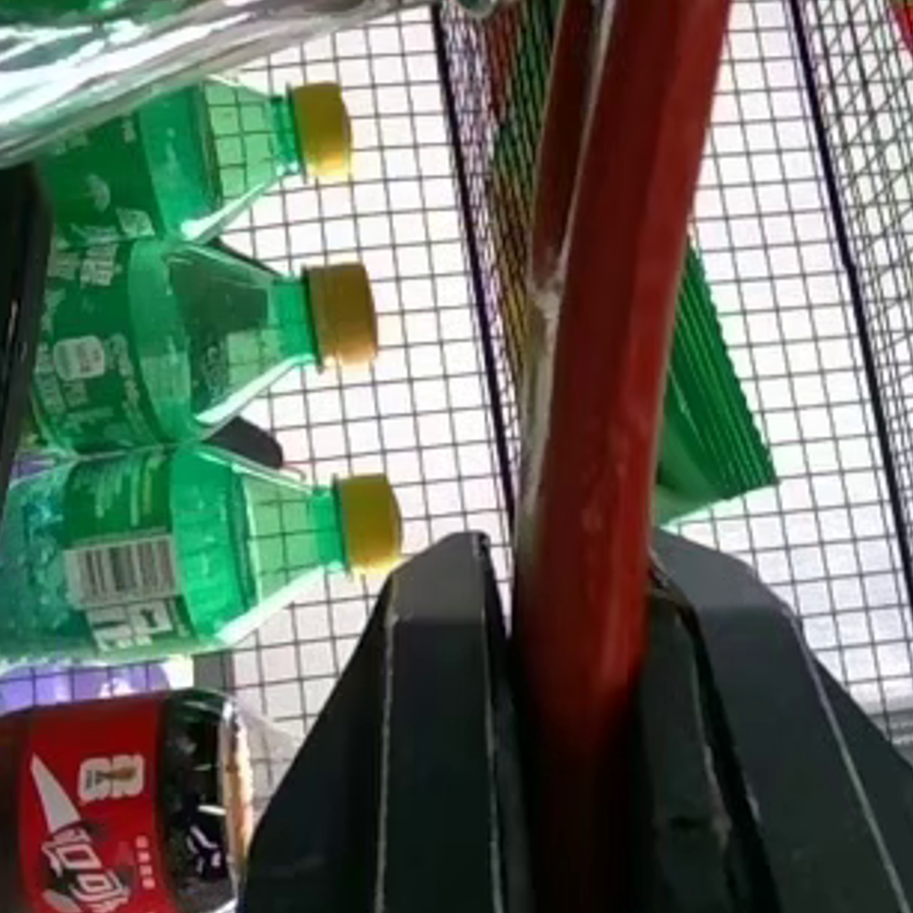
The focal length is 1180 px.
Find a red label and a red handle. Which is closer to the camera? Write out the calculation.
Red label: pixel (96, 875), depth ≈ 26.4 cm
Red handle: pixel (605, 349), depth ≈ 6.8 cm
Compare the depths: 6.8 < 26.4
Closer to the camera: red handle
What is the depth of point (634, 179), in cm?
6.7
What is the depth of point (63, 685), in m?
0.34
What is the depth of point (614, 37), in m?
0.07
